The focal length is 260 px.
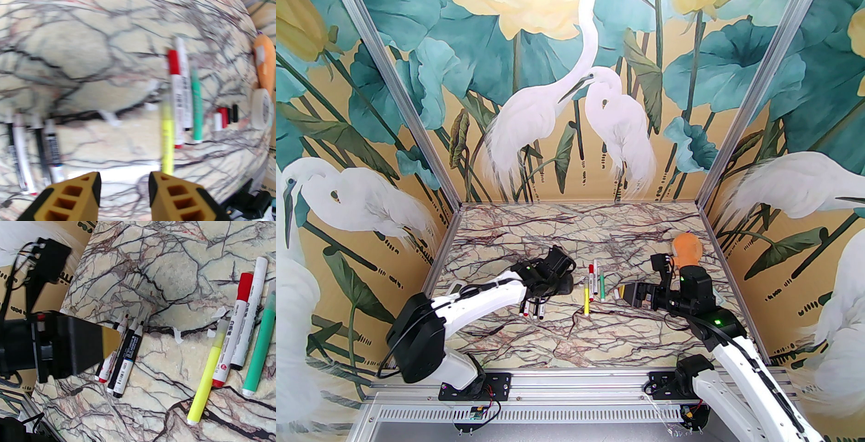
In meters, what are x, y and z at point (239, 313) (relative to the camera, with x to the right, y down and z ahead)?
(0.118, -0.021, 0.288)

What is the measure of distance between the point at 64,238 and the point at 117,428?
662 millimetres

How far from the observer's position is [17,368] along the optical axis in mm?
246

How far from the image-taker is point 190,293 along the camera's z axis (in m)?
0.381

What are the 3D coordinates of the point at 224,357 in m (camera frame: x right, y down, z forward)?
(0.098, 0.030, 0.284)

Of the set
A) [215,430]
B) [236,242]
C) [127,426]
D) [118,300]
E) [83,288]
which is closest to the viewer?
[215,430]

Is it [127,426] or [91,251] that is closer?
[127,426]

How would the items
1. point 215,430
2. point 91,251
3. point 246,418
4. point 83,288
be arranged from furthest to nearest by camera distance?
point 91,251, point 83,288, point 215,430, point 246,418

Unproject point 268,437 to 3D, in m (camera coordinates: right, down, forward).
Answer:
(0.133, 0.111, 0.224)

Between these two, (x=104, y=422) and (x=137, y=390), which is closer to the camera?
(x=137, y=390)

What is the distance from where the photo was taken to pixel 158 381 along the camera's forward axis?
36.8 cm

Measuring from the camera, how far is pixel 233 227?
13.99 inches

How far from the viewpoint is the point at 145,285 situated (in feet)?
1.552

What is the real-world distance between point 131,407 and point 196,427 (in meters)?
0.126

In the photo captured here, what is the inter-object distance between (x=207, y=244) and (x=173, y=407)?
0.832 feet

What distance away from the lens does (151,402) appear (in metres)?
0.365

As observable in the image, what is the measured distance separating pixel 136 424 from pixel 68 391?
0.782 feet

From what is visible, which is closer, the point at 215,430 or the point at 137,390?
the point at 215,430

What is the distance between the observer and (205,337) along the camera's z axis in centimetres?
33.5

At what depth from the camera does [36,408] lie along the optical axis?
66.2cm

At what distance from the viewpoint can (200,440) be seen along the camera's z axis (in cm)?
28.5

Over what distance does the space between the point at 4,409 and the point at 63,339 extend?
0.660 metres

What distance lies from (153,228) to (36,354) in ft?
1.316
